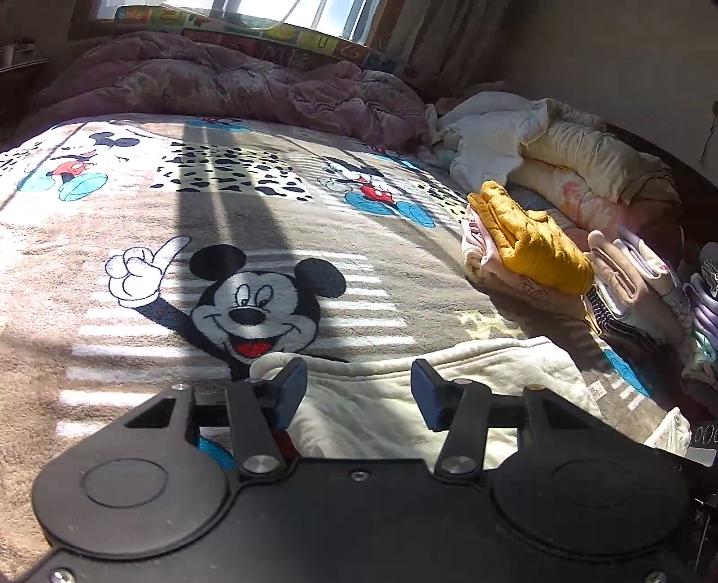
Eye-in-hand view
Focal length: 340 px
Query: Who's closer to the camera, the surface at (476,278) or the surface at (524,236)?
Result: The surface at (524,236).
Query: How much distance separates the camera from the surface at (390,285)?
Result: Around 382mm.
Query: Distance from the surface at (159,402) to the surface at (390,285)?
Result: Around 320mm.
